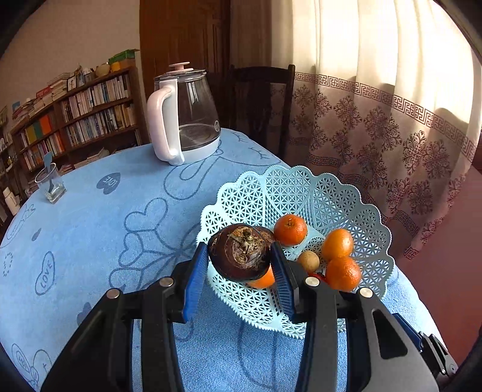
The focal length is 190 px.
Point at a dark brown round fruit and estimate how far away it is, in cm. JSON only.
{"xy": [241, 252], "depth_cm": 10.9}
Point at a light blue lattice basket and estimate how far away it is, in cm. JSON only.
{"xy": [346, 199], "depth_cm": 22.6}
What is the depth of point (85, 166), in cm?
38.2
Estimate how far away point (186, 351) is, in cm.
12.6
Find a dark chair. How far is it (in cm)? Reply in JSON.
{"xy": [261, 102], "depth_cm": 99.3}
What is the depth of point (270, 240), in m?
0.203
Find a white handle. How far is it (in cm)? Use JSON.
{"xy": [156, 121], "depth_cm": 25.5}
